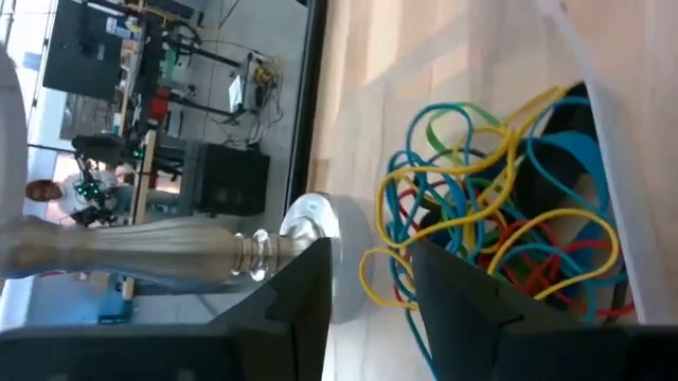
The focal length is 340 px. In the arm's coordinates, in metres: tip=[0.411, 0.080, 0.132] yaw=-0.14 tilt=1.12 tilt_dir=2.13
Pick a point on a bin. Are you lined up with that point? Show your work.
Bin: at (593, 127)
Going straight down, the gripper lands at: (521, 281)
Gap right in the image ≈ 0.046 m
Gap up in the image ≈ 0.060 m
Image right, in the arm's axes = (cos(yaw), sin(yaw)) = (cos(-0.14), sin(-0.14)) = (0.990, -0.140)
Image up, in the arm's axes = (-sin(yaw), cos(yaw)) = (0.140, 0.990)
Move = gap right * image right + gap up * image up = 0.046 * (0.990, -0.140) + 0.060 * (0.140, 0.990) = (0.054, 0.053) m
Goal = tip + move = (0.411, 0.080) + (0.054, 0.053) = (0.465, 0.133) m
Distance to move = sqrt(0.054^2 + 0.053^2) = 0.076 m
Lined up (within 0.02 m)? 0.076 >= 0.02, so no
